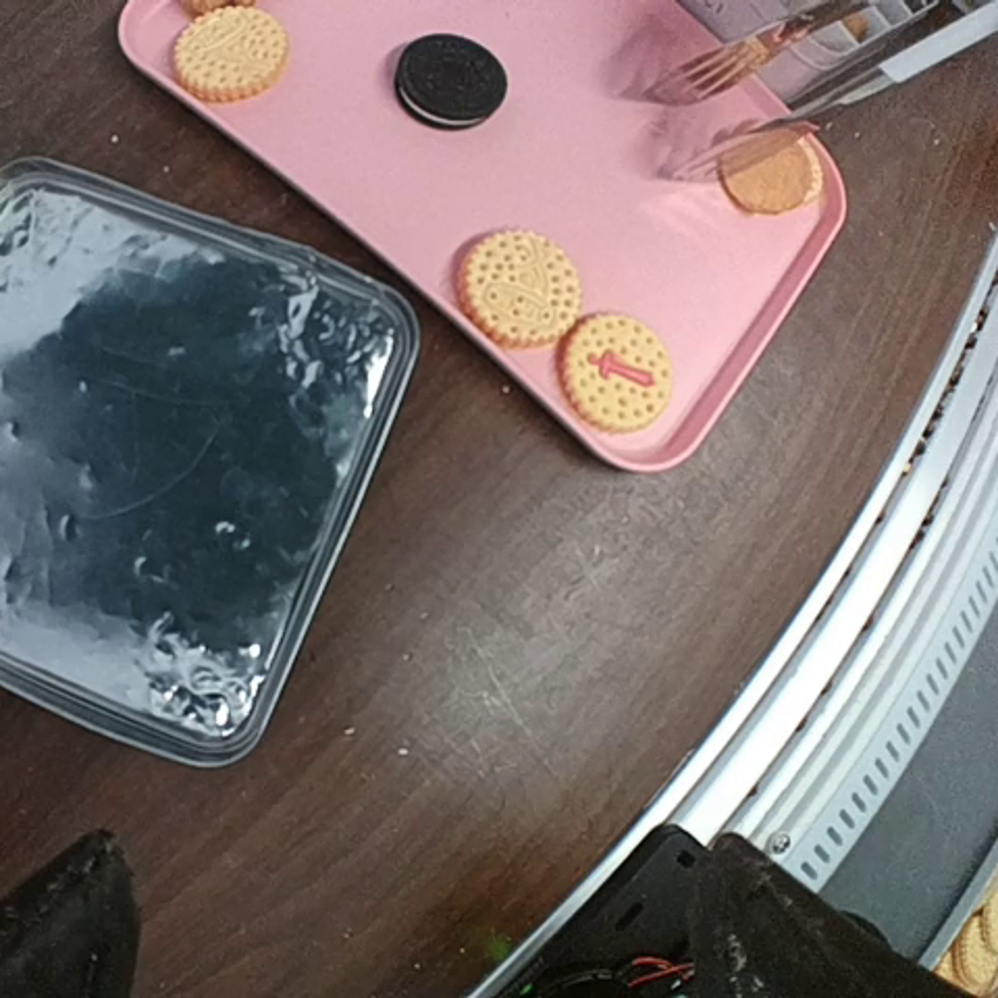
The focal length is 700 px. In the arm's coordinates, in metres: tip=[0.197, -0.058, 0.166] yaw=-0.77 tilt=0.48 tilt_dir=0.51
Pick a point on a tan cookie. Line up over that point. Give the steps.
Tan cookie: at (520, 290)
Going straight down, the gripper lands at: (351, 681)
Error right in the picture: about 0.062 m
Error up in the picture: about 0.146 m
Picture right, in the arm's axes = (cos(yaw), sin(yaw)) = (cos(-0.77), sin(-0.77)) = (0.718, -0.696)
Picture up, in the arm's axes = (-sin(yaw), cos(yaw)) = (0.696, 0.718)
Move = error right * picture right + error up * picture up = 0.062 * (0.718, -0.696) + 0.146 * (0.696, 0.718) = (0.146, 0.062) m
Goal = tip + move = (0.197, -0.058) + (0.146, 0.062) = (0.343, 0.004) m
Length of the move = sqrt(0.146^2 + 0.062^2) = 0.159 m
Lined up already (within 0.02 m)? 0.159 >= 0.02, so no
